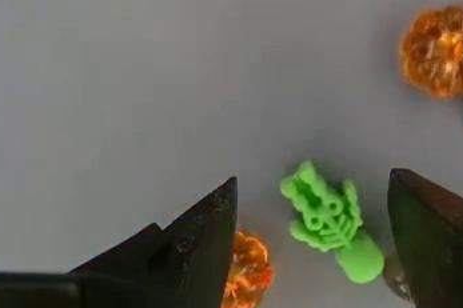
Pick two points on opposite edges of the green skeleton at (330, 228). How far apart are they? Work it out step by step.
Physical span ≈ 3.5 cm
Edges: (304, 163), (351, 281)
Apparent span = √((351 − 304)² + (281 − 163)²) = 127 px
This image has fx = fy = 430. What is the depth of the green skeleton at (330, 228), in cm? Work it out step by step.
Depth = focal length × physical span / apparent span = 430 × 3.5 / 127 = 11.9 cm
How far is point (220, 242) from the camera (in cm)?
8.6
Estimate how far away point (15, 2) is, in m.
0.121
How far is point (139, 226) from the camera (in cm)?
12.8
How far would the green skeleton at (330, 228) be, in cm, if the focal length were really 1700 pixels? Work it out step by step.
Depth = focal length × physical span / apparent span = 1700 × 3.5 / 127 = 46.9 cm
